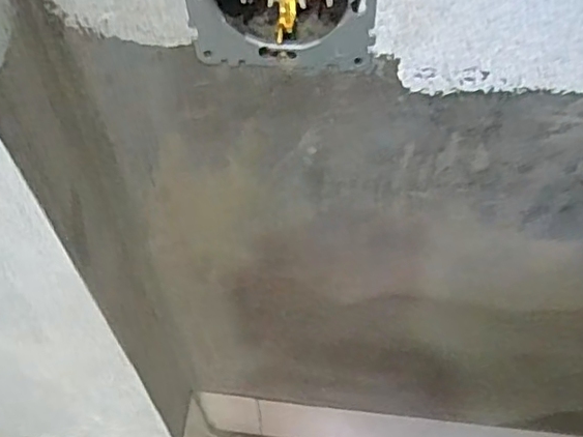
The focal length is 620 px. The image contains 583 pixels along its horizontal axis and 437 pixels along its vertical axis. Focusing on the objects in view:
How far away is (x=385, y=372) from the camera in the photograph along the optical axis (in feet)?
1.550

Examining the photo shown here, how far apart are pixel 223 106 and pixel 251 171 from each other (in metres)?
0.041

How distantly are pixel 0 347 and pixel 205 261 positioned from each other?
138 mm

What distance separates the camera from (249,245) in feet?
1.201

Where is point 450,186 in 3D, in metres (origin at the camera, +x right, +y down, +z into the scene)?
(0.077, -0.014, 0.302)

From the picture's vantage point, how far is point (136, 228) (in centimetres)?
36.2

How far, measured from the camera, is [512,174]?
0.955ft

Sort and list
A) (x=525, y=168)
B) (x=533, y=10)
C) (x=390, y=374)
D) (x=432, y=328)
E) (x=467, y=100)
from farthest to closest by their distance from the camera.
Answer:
(x=390, y=374) > (x=432, y=328) > (x=525, y=168) > (x=467, y=100) > (x=533, y=10)

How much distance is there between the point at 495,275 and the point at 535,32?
0.531ft

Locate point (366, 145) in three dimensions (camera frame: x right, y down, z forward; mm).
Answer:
(34, -32, 285)

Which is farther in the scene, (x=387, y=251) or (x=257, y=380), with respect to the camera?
(x=257, y=380)

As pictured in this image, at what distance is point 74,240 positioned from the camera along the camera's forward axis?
294mm

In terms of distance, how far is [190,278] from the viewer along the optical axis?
15.65 inches

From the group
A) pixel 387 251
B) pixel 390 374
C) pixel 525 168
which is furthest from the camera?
pixel 390 374

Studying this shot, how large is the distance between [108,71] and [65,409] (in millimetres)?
291

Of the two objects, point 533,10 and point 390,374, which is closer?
point 533,10

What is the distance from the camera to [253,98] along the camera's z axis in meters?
0.275

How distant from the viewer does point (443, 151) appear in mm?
284

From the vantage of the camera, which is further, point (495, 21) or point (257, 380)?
point (257, 380)

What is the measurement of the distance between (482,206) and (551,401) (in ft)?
0.861

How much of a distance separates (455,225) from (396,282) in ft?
0.217

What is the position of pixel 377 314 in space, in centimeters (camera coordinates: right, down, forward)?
(5.7, 6.5, 40.7)

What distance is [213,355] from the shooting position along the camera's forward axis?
1.582ft
